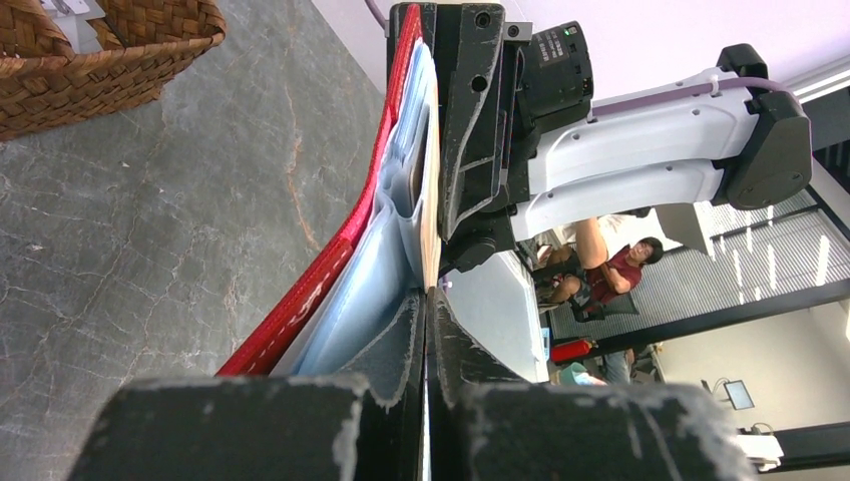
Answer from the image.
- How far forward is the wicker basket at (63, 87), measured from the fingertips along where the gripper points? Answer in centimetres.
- 8.8 centimetres
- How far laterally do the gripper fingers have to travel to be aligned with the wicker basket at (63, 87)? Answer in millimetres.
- 155 millimetres left
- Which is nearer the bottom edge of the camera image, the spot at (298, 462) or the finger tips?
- the spot at (298, 462)
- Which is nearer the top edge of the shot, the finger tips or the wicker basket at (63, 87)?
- the wicker basket at (63, 87)
